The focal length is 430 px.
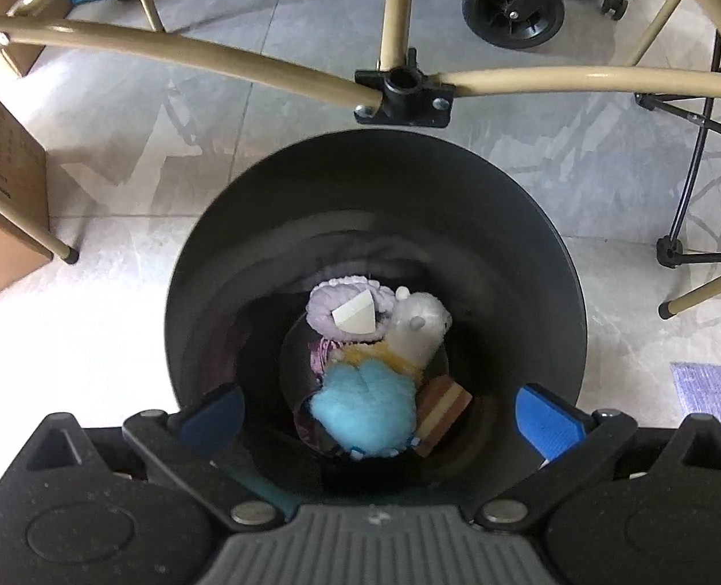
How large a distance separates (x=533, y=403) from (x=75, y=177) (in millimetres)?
673

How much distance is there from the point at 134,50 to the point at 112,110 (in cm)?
54.2

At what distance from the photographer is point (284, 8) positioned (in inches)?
24.79

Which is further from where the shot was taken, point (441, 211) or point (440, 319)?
point (440, 319)

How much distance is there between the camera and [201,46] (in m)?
0.161

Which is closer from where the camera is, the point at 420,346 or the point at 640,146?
the point at 420,346

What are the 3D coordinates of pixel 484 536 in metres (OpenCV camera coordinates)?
(0.018, 0.036, 0.054)

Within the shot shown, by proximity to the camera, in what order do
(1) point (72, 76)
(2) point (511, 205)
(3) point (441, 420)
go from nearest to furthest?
(2) point (511, 205), (3) point (441, 420), (1) point (72, 76)

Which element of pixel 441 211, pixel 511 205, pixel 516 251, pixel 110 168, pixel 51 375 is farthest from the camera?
pixel 110 168

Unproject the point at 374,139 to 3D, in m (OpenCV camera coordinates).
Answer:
(0.008, -0.088, 0.235)

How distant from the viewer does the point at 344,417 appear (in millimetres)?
326

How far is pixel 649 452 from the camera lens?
0.249 ft

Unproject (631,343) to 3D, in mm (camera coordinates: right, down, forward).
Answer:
(357, 70, 483)

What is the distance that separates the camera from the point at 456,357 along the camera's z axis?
0.429 meters

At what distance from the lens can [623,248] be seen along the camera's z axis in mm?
519

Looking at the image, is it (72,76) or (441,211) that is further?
(72,76)

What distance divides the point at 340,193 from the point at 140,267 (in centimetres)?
34.9

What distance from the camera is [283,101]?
56.9 centimetres

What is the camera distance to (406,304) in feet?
1.322

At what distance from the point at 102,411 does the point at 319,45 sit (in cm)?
61.5

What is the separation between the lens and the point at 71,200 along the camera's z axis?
1.714 ft

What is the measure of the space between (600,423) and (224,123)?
598mm

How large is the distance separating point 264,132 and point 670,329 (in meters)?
0.636
